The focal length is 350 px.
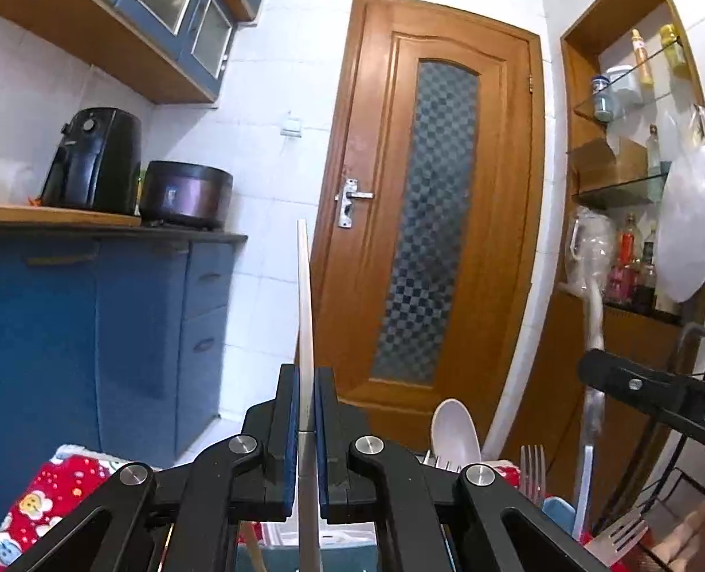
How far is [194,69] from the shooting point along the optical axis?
98.3cm

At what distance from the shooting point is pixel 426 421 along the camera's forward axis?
1.350 metres

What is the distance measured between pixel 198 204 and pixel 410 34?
109.4cm

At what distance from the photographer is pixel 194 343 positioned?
1039 millimetres

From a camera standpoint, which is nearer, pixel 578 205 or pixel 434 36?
pixel 578 205

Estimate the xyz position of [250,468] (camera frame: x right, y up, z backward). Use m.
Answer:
(-0.022, -0.042, -0.072)

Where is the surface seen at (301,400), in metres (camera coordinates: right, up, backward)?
(-0.015, -0.036, -0.105)

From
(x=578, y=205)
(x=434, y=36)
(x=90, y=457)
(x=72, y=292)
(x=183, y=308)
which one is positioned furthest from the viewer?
(x=434, y=36)

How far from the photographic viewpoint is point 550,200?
1.263m

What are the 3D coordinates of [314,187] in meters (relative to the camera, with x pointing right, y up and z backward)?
(-0.138, 0.368, -1.282)

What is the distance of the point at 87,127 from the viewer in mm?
613

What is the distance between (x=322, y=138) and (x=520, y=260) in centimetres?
90.2

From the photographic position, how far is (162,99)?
1176 millimetres

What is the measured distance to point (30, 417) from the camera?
1.181 feet

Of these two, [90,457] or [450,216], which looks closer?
[90,457]

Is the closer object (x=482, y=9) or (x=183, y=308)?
(x=183, y=308)

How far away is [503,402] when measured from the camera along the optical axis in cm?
134.4

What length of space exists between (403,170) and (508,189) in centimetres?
42.7

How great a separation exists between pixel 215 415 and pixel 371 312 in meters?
0.794

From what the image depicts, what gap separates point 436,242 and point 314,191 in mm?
492

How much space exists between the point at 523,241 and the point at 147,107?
1.639 m

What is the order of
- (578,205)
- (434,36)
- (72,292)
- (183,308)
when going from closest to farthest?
(72,292), (183,308), (578,205), (434,36)

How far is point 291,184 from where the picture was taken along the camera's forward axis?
1281 mm
